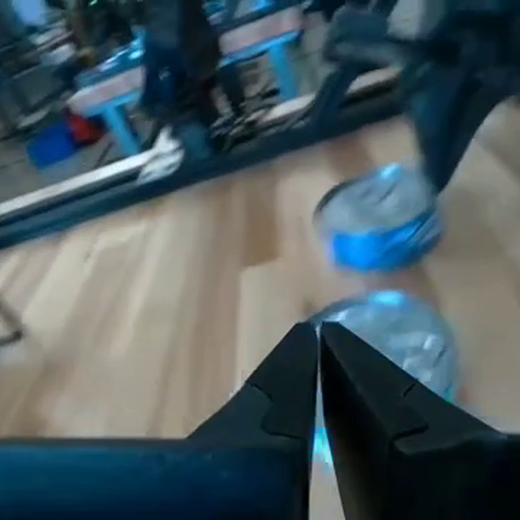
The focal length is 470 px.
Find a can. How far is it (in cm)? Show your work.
Position in the image: (377, 214)
Edges: (327, 244), (435, 199)
Size in the image = √((435 − 327)² + (244 − 199)²) = 117 px
True size ≈ 8.0 cm
Depth = focal length × true size ÷ size in the image = 470 × 8.0 ÷ 117 = 32.1 cm
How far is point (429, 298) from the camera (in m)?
0.284
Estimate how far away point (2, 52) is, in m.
4.376
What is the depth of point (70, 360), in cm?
35.7
